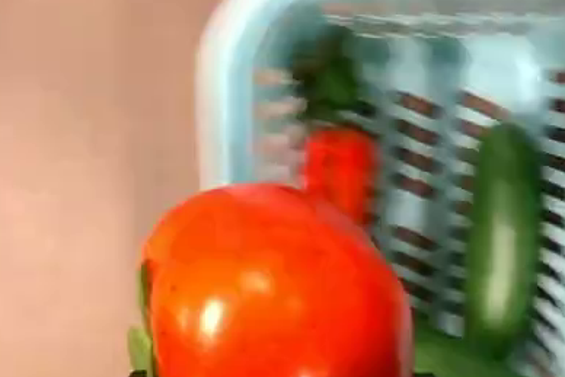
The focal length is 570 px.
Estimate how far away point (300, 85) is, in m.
0.342
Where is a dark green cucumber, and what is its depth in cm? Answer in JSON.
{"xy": [501, 258], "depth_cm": 34.3}
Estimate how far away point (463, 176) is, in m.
0.376
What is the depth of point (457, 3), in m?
0.250
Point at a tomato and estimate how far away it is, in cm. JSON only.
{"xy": [281, 334], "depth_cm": 11.8}
